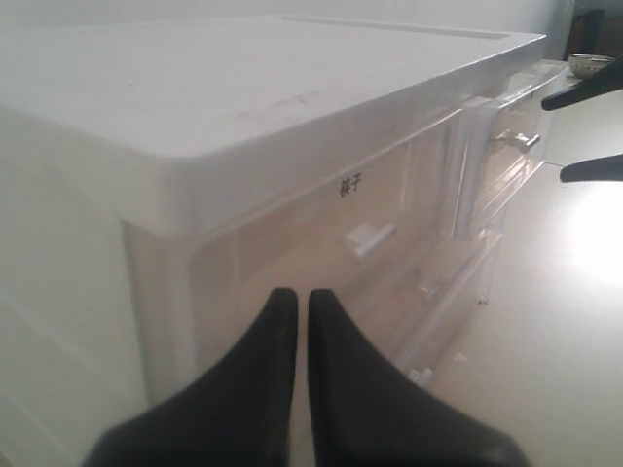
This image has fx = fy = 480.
Which one is more distant from the lens: point (206, 404) or point (348, 341)? Format: JSON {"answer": "point (348, 341)"}
Which of point (479, 364) or point (564, 127) is the shorter distance from the camera? Format: JSON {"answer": "point (479, 364)"}
Find the distance between point (565, 137) and the camera. Report lengths in cm. Format: JSON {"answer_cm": 90.8}
Is point (572, 289) less than 110 centimeters out from the lens? Format: JSON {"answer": true}
So how far away from us is point (565, 377) in this picture? Report lengths in cm. Format: JSON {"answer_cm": 36.7}
